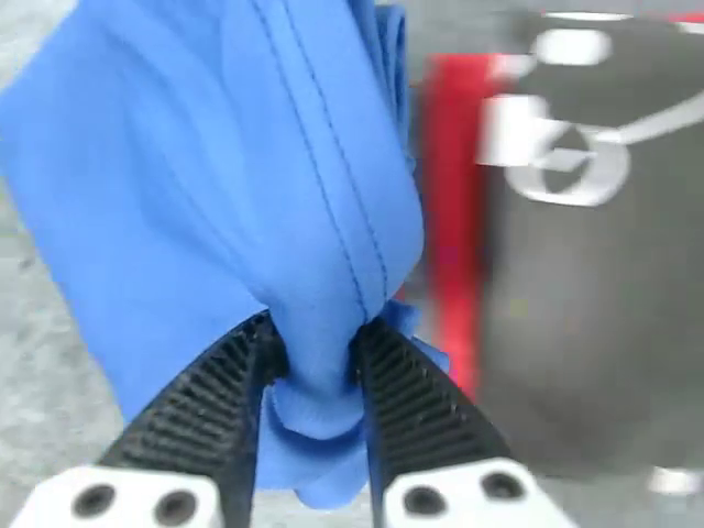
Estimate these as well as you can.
closer to viewer the surface at <535, 320> vs the surface at <274, 248> = surface at <274, 248>
estimated depth of the surface at <700, 383> (centimetres) = 16.9
Euclidean the surface at <535, 320>–the surface at <554, 98> (centimetres) = 7.2
the surface at <554, 98> compared to the surface at <469, 250>, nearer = surface at <554, 98>
the surface at <150, 427>-to-surface at <317, 400> depth gap (centimetres) = 4.2
